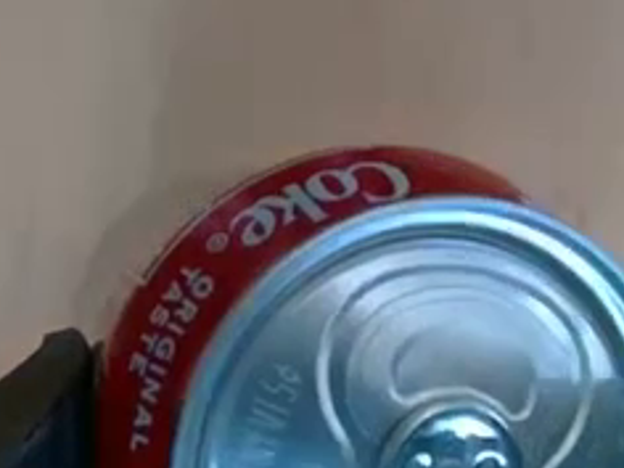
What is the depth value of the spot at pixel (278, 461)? 82 mm.
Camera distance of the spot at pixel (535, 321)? 87 mm.
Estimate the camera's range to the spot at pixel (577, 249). 87 mm.
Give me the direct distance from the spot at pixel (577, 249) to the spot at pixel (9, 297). 151 mm.
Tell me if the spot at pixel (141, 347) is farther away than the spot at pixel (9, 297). No.
